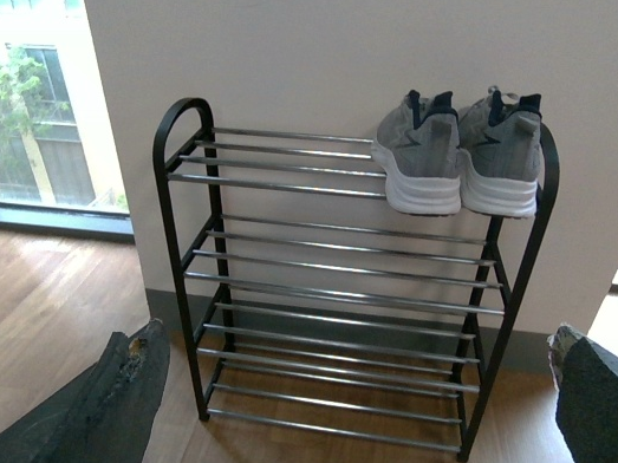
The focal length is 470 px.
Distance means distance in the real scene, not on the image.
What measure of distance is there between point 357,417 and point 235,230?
15.93 inches

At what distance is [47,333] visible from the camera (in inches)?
43.38

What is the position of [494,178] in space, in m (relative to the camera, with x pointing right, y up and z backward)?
(0.189, 0.054, -0.480)

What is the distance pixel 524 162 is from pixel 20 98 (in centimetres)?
137.4

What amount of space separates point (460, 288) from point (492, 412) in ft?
0.789

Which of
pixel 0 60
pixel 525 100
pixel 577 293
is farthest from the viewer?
pixel 0 60

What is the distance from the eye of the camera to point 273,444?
810 mm

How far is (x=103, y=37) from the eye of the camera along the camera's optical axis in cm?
68.5

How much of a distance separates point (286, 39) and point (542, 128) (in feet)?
1.145

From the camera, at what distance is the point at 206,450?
0.803m

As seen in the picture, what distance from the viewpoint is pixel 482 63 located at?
0.613m

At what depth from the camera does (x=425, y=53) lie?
620 millimetres

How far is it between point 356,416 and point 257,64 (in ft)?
2.044

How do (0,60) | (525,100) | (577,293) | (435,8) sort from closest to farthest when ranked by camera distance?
1. (525,100)
2. (435,8)
3. (577,293)
4. (0,60)

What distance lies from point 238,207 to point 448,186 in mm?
420

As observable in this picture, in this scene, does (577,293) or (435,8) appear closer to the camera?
(435,8)

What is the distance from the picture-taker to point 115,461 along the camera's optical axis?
0.079 m

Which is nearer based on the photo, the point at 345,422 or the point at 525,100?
the point at 525,100

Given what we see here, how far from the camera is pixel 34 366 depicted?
3.290 ft

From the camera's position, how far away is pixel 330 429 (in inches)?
32.16

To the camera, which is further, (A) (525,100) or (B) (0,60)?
(B) (0,60)

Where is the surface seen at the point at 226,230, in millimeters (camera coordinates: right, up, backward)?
(-148, 1, -851)

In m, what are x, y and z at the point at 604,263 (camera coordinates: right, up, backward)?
(0.472, -0.052, -0.743)
